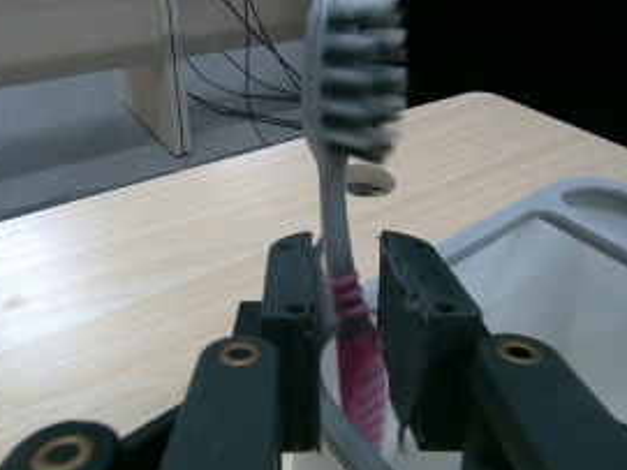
What depth would a depth sensor at the camera report for the pink grip at (357, 353)?
a) 7.2 centimetres
b) 5.0 centimetres
c) 10.3 centimetres
=> c) 10.3 centimetres
Given the toothbrush at (336, 211) and point (186, 378), return the one farther from the camera.
a) the toothbrush at (336, 211)
b) point (186, 378)
=> b) point (186, 378)
the camera and point (521, 348) less than 9 centimetres apart?
a) No
b) Yes
=> b) Yes
Checking: how far is point (211, 28) from my camera right now?
a) 151.7 centimetres
b) 295.7 centimetres
=> a) 151.7 centimetres
what's the gap in depth from point (246, 253) to point (207, 72)
a) 1564.6 centimetres
b) 174.4 centimetres
c) 362.4 centimetres
d) 753.0 centimetres
=> b) 174.4 centimetres
